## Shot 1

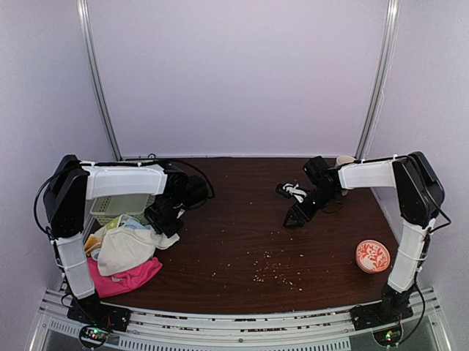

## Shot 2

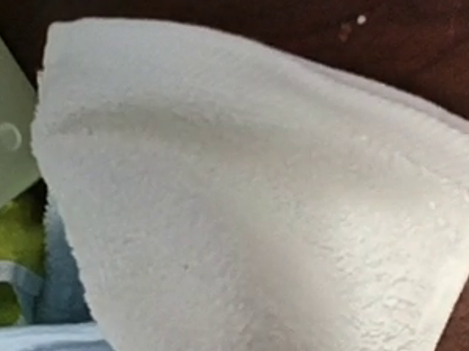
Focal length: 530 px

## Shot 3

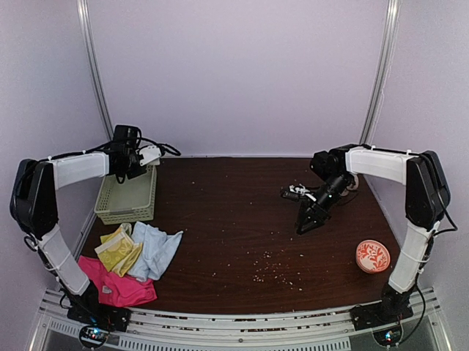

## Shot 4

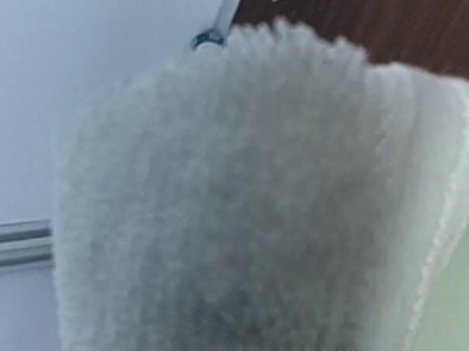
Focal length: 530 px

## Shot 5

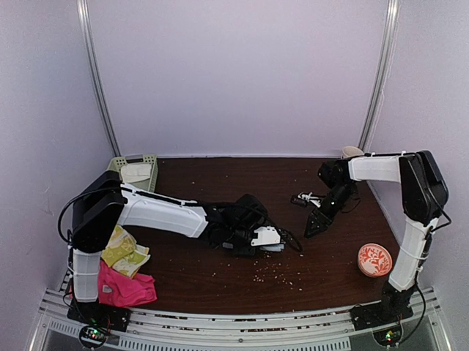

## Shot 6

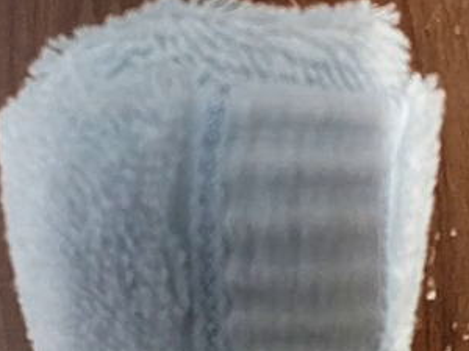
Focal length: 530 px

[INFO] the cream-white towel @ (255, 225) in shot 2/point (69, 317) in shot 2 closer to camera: cream-white towel @ (255, 225) in shot 2
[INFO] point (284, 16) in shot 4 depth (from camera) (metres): 0.307
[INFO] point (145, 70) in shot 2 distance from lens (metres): 0.122
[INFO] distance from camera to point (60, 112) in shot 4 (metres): 0.372
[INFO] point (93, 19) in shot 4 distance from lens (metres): 0.336
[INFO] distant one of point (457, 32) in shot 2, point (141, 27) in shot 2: point (141, 27) in shot 2
